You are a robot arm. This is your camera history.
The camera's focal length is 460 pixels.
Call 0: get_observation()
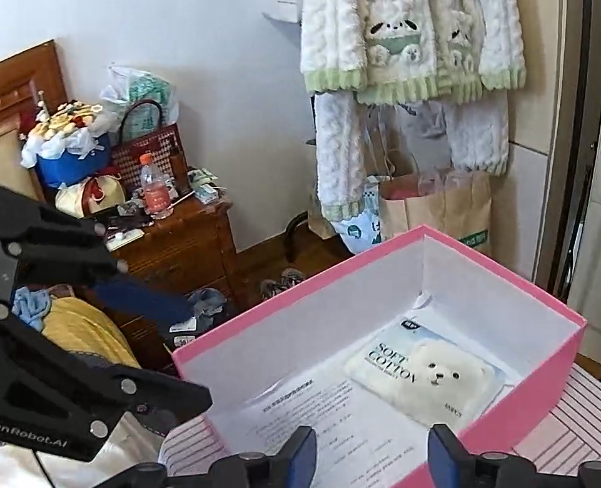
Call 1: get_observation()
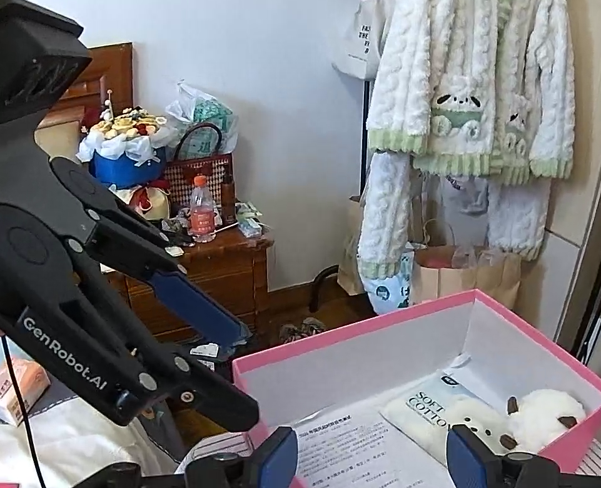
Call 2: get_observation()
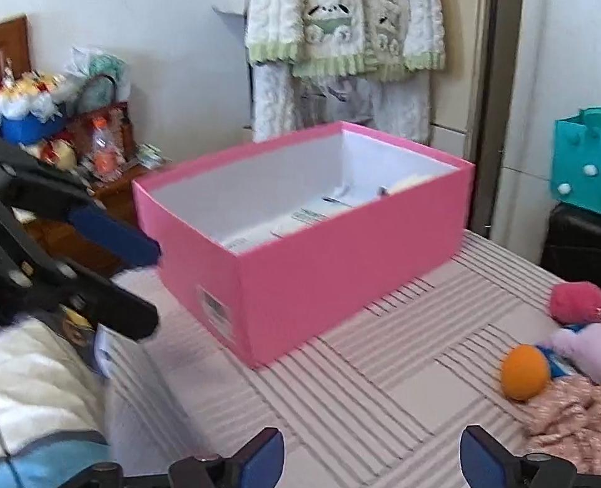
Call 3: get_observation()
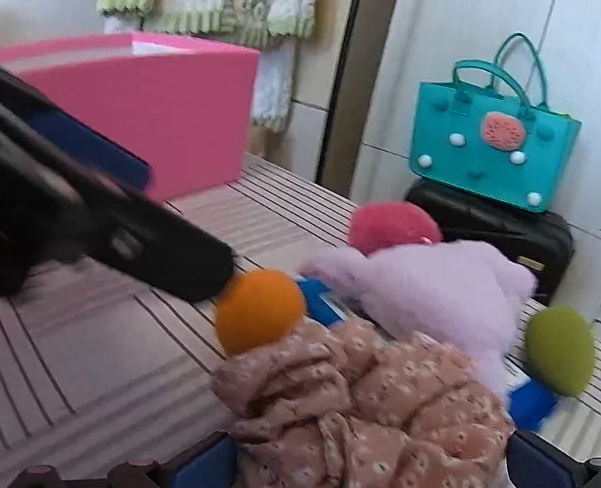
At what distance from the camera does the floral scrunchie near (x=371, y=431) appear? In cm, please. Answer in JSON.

{"answer_cm": 12.3}

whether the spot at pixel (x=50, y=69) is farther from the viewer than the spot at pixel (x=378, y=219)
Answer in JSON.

{"answer": false}

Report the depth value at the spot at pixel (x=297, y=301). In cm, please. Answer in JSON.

{"answer_cm": 19.4}

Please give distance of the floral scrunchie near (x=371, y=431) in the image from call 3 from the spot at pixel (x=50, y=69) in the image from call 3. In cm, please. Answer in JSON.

{"answer_cm": 24.5}

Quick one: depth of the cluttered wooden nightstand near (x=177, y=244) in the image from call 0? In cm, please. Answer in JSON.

{"answer_cm": 118.4}

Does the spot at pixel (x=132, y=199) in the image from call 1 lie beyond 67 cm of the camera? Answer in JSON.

{"answer": true}

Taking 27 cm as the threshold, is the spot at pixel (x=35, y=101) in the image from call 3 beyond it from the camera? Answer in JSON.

{"answer": false}

